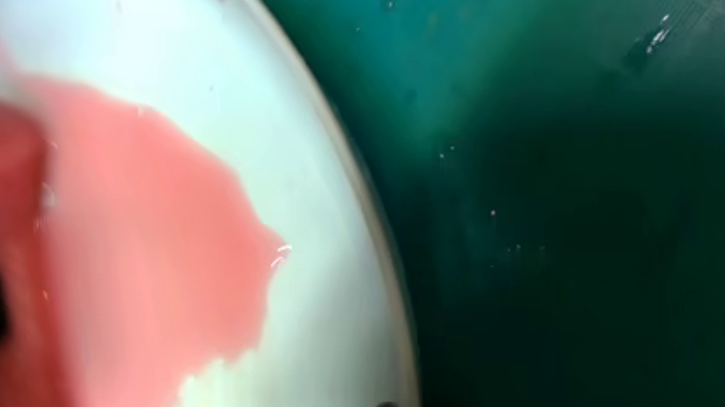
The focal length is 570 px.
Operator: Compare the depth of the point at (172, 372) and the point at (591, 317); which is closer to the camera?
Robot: Of the two, the point at (172, 372) and the point at (591, 317), the one nearest the camera is the point at (591, 317).
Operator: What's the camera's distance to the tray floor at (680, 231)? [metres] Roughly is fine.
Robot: From the viewpoint of this photo, the tray floor at (680, 231) is 0.07 m away.
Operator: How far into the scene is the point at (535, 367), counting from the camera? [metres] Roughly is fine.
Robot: The point at (535, 367) sits 0.09 m from the camera.
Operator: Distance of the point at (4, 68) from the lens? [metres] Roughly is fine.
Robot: The point at (4, 68) sits 0.12 m from the camera.
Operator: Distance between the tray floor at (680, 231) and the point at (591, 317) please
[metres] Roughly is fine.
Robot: The estimated distance from the point at (591, 317) to the tray floor at (680, 231) is 0.02 m.
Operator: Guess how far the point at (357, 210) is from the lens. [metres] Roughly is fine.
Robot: The camera sees the point at (357, 210) at a depth of 0.09 m.
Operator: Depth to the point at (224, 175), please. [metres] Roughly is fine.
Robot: In camera coordinates, the point at (224, 175) has a depth of 0.10 m.
